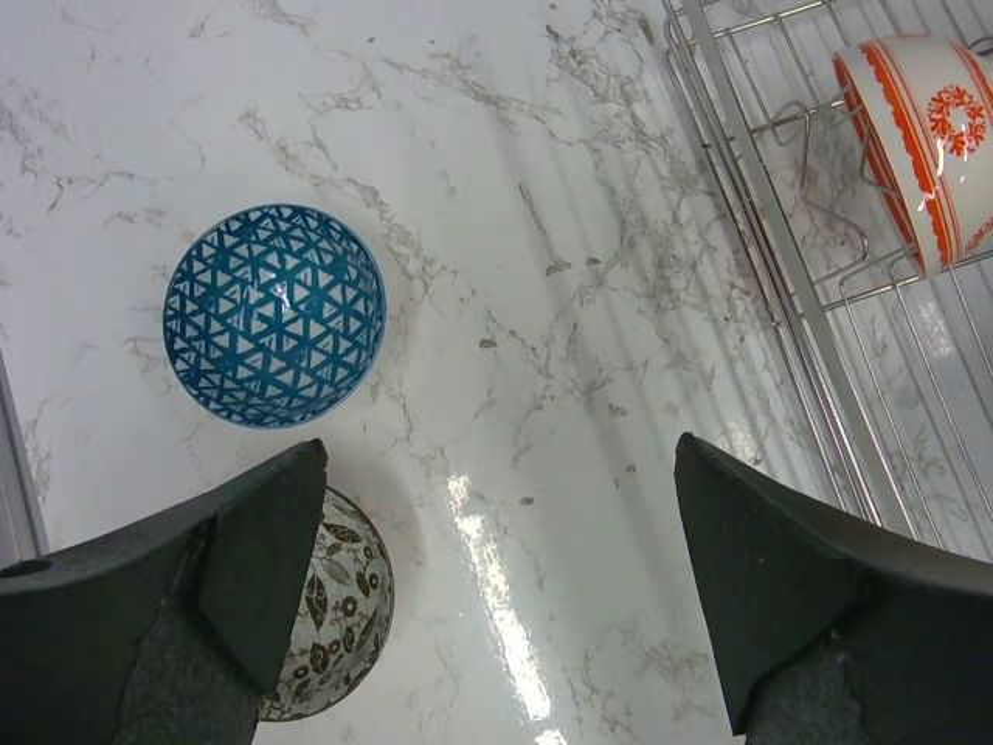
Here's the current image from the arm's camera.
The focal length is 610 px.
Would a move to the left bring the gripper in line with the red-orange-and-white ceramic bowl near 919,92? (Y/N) N
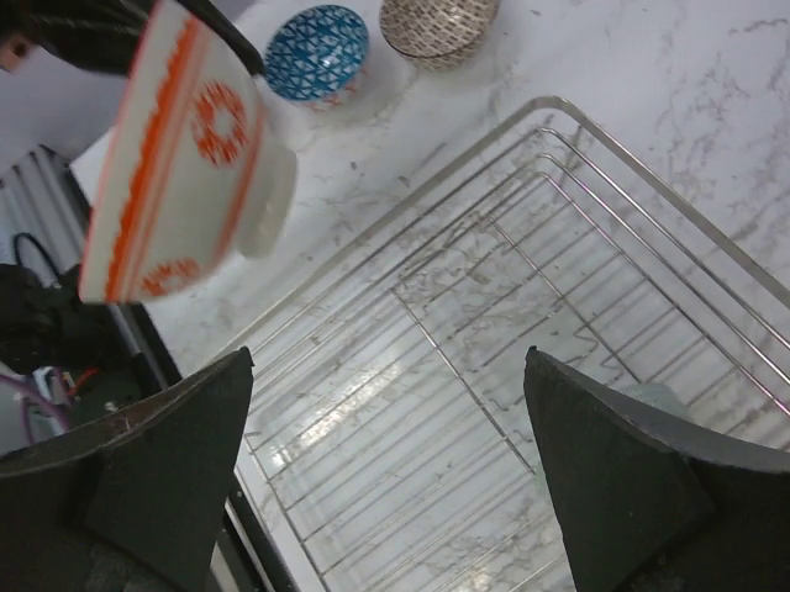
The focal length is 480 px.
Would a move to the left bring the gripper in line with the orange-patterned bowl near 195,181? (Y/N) Y
